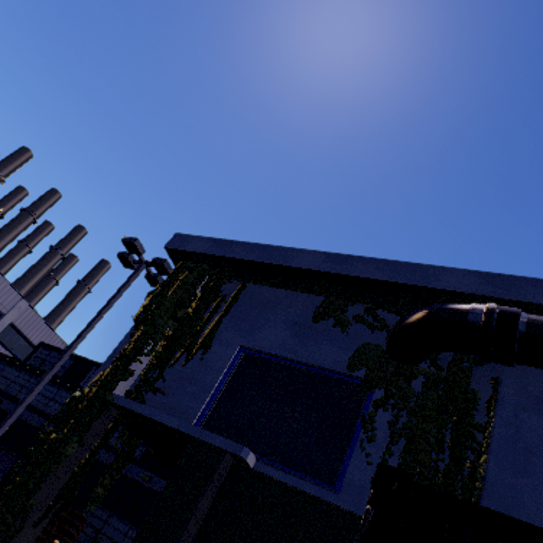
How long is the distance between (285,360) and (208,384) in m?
2.13

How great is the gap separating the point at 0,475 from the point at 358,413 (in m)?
22.8

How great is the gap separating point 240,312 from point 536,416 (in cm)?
790

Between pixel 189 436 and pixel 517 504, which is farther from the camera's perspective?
pixel 189 436

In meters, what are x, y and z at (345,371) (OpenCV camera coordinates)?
(1.81, 2.40, 11.59)

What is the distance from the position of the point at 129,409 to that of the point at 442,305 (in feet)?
26.6

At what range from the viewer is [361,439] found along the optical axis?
10.3 metres

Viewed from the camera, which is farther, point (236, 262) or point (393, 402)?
point (236, 262)

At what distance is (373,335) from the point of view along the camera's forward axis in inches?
476

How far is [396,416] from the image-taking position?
10395 mm

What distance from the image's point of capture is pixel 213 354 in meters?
13.2

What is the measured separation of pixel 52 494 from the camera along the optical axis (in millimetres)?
11682

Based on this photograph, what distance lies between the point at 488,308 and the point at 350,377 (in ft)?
12.1

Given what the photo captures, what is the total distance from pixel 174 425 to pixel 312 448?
3.33 meters

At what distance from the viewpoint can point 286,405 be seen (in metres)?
11.6

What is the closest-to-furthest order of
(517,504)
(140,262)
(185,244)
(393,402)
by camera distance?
(517,504) → (393,402) → (185,244) → (140,262)

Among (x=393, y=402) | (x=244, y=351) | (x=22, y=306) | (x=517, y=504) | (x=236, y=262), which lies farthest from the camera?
(x=22, y=306)

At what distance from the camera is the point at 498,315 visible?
929cm

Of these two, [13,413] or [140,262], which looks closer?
[13,413]

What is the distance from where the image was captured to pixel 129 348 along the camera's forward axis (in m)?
13.5

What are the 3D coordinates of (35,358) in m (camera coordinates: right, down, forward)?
(-17.13, 6.18, 34.17)

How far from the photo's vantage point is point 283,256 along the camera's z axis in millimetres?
13499

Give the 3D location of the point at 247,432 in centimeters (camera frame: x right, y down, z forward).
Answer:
(-57, 377, 1140)
